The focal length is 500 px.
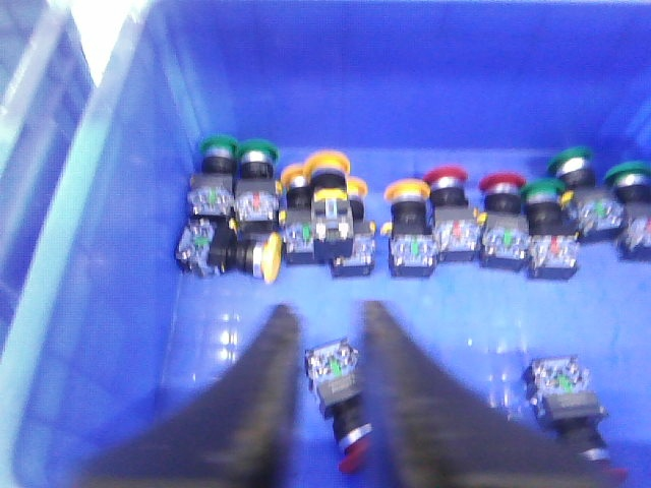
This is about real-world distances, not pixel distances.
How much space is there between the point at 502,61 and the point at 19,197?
1.111 ft

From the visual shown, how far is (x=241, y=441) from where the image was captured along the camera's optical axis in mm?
64

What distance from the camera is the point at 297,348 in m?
0.101

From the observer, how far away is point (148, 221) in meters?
0.329

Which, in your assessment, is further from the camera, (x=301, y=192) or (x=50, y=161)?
(x=301, y=192)

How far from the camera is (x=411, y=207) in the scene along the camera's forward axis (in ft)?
1.334

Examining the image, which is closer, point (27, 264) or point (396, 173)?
point (27, 264)

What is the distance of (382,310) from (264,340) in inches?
0.99

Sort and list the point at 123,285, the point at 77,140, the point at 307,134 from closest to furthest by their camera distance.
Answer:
1. the point at 77,140
2. the point at 123,285
3. the point at 307,134

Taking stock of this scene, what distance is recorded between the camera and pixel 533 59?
0.382 m

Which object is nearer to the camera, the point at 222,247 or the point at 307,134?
the point at 222,247

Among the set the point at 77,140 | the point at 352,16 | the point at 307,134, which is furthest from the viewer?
the point at 307,134

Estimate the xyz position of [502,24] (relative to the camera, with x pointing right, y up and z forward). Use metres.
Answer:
(0.125, 0.139, 0.356)

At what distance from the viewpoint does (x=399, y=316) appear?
0.391m

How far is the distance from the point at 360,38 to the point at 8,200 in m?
0.249

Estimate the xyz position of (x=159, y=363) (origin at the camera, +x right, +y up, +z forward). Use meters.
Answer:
(-0.117, -0.100, 0.352)

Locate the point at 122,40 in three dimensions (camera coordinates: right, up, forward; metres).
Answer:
(-0.127, 0.113, 0.313)

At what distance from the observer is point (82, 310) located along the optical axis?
245 millimetres

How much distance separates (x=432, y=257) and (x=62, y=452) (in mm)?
270

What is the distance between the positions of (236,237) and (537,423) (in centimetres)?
25.5

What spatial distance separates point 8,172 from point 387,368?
26.5 cm

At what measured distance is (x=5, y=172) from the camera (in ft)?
0.869

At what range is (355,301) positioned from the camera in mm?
397
